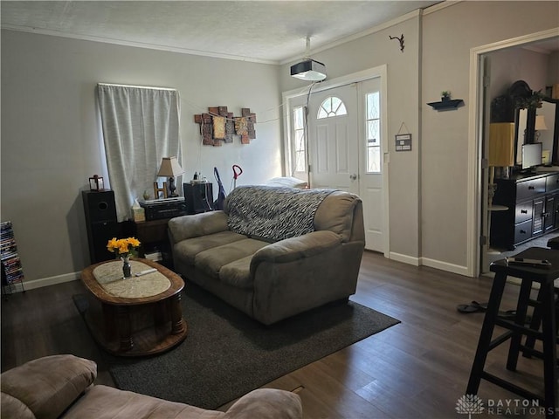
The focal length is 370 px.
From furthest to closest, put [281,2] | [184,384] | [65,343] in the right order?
1. [281,2]
2. [65,343]
3. [184,384]

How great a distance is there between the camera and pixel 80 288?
380 cm

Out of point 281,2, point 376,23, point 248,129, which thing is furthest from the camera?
point 248,129

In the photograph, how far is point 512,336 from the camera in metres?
2.00

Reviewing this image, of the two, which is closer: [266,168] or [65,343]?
[65,343]

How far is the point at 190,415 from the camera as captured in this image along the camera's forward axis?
1264mm

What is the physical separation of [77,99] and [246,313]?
117 inches

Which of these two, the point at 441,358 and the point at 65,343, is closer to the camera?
the point at 441,358

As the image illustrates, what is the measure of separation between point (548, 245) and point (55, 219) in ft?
14.3

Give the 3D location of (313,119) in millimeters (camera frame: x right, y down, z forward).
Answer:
(472, -1270, 5203)

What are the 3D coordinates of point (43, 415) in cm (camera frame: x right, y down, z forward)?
(-73, 64, 115)

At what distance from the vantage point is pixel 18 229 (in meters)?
3.71

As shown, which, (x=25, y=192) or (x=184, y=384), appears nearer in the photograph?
(x=184, y=384)

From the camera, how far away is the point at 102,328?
271cm

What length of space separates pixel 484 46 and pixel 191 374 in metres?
3.44

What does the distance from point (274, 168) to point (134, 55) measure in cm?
241

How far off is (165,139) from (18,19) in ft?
5.67

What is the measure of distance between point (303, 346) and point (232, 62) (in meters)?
3.96

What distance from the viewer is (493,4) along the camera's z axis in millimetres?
3086

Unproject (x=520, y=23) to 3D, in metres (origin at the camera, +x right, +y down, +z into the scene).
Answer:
(1.91, -1.48, 2.94)

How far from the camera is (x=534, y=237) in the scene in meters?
4.77

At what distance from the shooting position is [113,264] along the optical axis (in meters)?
3.08

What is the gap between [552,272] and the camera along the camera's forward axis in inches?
64.2
